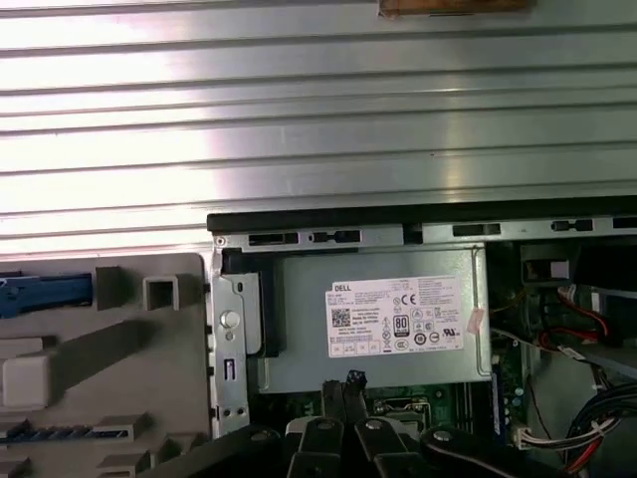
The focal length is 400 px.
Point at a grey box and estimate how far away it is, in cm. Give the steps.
Position in the image: (379, 319)
Opposite edges: (368, 253), (375, 386)
Size in pixels = √((375 - 368)² + (386 - 253)²) = 133 px
True size ≈ 7.6 cm
Distance from the camera = focal length · true size / size in pixels = 400 · 7.6 / 133 = 22.9 cm
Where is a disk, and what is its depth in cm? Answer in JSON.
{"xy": [45, 291], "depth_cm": 27.7}
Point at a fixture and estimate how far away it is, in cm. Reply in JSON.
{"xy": [100, 369], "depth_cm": 30.3}
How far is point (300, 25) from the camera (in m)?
0.382
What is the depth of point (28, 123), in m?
0.376
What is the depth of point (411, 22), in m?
0.386
